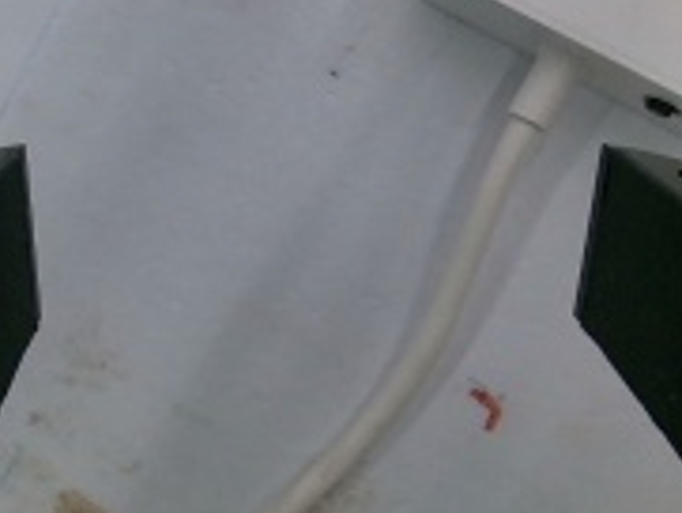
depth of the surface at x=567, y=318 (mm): 215
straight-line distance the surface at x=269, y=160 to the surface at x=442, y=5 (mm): 58
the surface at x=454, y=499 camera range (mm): 219
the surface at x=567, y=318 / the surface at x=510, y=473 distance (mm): 42
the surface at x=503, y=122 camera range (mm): 211
